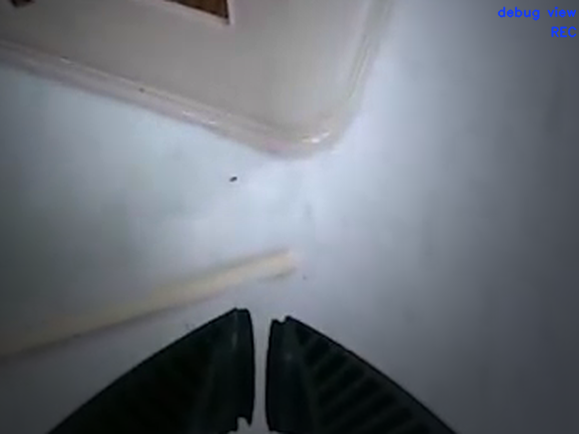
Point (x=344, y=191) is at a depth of 211 millimetres.
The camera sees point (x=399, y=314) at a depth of 200 millimetres.
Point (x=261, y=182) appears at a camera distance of 212 millimetres.
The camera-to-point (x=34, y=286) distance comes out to 203 millimetres.
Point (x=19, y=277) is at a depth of 204 millimetres.
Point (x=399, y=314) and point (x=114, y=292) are 77 millimetres apart.
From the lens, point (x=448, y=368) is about 195 millimetres away.
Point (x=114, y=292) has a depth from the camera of 202 millimetres.
